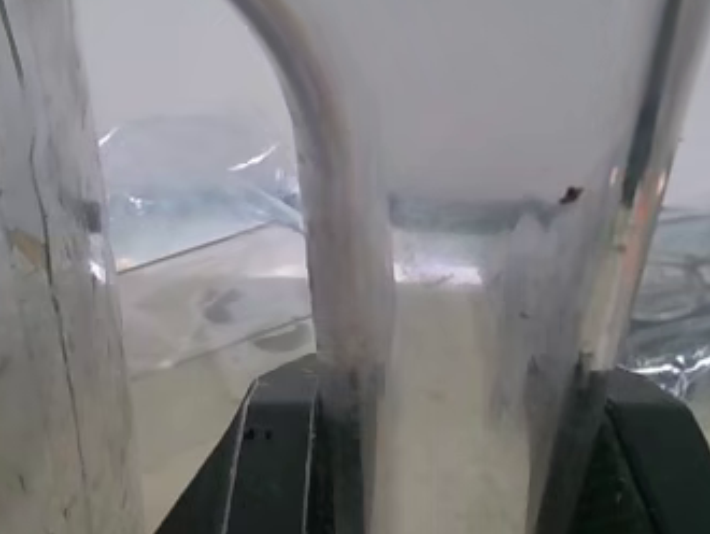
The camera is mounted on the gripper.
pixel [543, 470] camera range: 7.6 cm.
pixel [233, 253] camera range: 45.2 cm.
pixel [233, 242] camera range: 46.0 cm.
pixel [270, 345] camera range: 41.8 cm.
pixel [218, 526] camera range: 6.4 cm.
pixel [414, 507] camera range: 7.6 cm.
